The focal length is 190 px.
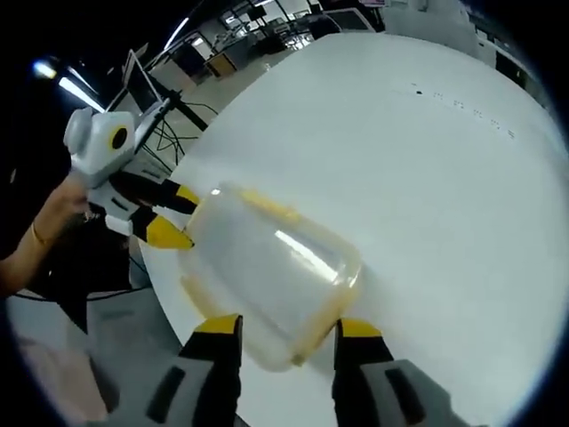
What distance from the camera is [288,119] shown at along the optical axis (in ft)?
1.007

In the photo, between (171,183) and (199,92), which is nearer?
(171,183)

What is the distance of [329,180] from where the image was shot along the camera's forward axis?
0.224 metres

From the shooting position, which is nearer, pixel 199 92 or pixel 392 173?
pixel 392 173

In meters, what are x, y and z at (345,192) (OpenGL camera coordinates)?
(0.070, 0.041, -0.209)

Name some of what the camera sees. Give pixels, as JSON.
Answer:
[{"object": "container", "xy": [276, 271]}]

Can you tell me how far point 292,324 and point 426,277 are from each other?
136mm

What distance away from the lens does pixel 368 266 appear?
171 millimetres

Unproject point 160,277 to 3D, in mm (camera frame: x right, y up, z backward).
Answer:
(-254, -100, -309)

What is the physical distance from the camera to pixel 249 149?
0.319 metres

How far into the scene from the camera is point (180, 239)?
159mm

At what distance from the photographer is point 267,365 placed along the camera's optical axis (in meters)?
0.168

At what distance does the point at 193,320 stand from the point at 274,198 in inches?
8.69

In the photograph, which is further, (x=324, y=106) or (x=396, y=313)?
(x=324, y=106)

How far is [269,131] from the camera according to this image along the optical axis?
0.316 m

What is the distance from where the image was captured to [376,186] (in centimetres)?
19.5

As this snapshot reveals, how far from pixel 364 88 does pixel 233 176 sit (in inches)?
12.01

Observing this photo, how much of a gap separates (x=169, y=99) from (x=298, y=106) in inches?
16.25
